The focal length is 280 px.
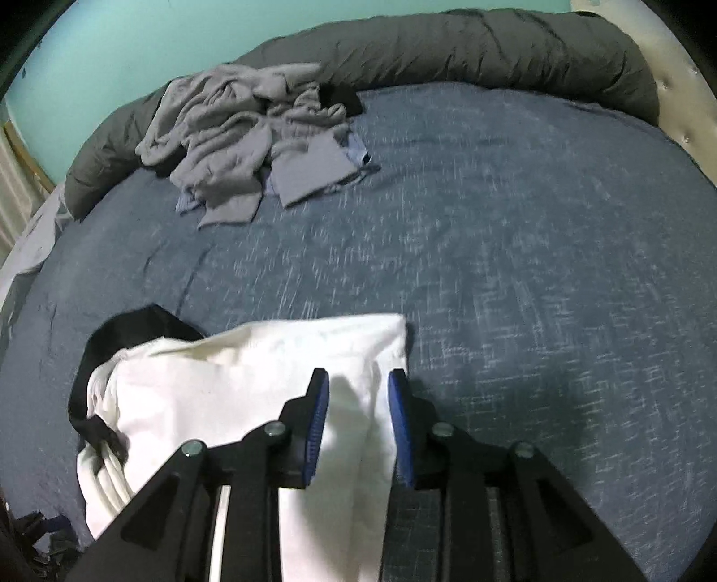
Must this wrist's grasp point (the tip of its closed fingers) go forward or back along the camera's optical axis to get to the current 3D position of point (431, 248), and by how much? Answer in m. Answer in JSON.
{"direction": "forward", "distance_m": 0.054}

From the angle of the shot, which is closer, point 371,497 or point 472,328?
point 371,497

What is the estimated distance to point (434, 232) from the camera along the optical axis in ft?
0.627

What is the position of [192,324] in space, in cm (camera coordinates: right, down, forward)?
(-13.0, 1.4, 18.8)

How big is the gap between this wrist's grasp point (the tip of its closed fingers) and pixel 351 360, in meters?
0.014

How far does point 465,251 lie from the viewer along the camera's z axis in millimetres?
177

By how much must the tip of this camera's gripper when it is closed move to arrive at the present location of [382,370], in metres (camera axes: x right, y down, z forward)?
(0.011, -0.004, 0.010)

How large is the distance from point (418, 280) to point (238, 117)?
0.300 meters

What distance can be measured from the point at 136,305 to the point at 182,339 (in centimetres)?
13.0

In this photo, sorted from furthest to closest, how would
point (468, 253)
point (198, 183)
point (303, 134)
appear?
point (303, 134)
point (198, 183)
point (468, 253)

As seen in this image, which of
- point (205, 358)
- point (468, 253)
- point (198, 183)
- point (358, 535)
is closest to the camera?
point (358, 535)

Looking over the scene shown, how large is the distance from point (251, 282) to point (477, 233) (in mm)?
173

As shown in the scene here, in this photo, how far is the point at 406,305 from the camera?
0.163m

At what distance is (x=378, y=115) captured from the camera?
336mm

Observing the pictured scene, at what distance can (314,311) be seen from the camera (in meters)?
0.173

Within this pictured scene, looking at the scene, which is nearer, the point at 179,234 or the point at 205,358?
the point at 205,358

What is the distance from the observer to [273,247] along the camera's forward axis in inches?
8.49

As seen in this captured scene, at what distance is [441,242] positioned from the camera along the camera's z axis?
0.184 metres

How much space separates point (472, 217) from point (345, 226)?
0.329 feet

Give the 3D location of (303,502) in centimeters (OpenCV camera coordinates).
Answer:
(-2.6, 9.0, 10.2)

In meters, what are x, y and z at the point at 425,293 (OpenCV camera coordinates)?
(0.041, -0.008, 0.165)

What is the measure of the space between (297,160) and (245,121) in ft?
0.366

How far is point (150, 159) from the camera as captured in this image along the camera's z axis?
36.2 cm

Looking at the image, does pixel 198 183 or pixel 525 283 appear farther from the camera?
pixel 198 183

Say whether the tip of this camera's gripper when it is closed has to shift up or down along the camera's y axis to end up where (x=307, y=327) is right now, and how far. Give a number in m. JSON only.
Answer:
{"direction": "up", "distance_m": 0.025}

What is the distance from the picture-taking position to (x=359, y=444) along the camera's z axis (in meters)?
0.119

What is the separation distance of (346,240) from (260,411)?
0.134m
